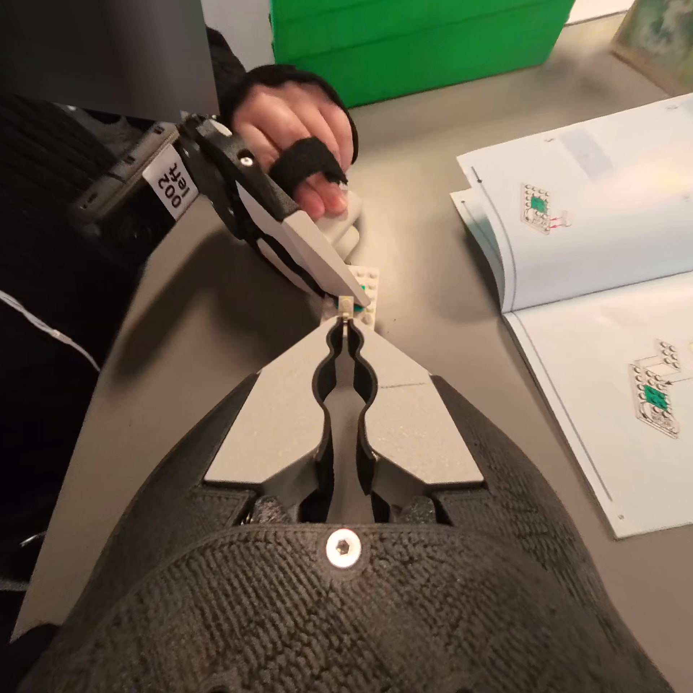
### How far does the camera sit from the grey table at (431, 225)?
0.235 meters.

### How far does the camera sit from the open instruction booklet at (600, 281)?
0.186 meters.

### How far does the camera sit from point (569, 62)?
0.308 meters.

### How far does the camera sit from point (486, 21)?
0.269 meters.

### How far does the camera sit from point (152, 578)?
0.047 meters.

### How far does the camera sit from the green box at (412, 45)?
0.276 meters.

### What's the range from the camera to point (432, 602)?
0.044 meters.

